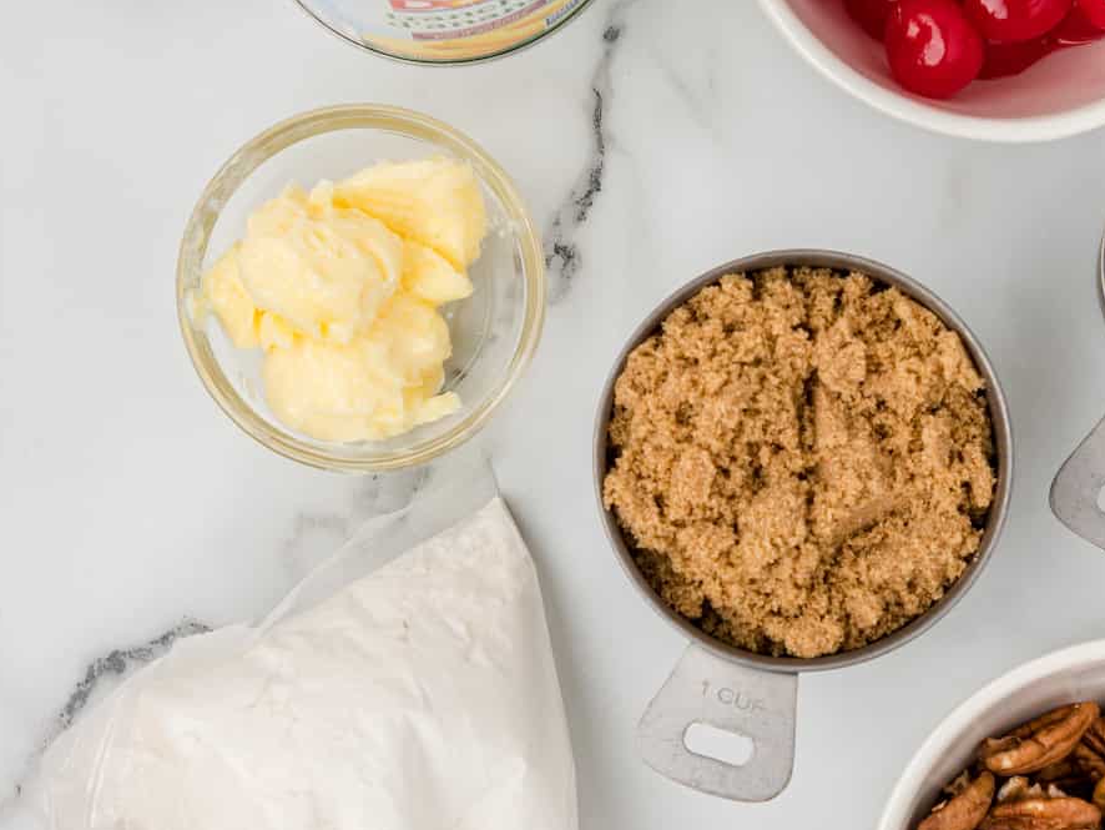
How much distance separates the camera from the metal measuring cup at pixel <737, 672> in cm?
53.5 cm.
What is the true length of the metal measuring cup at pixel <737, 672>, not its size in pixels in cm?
11.4 cm.
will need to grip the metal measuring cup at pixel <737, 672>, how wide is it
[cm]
6.8 cm.
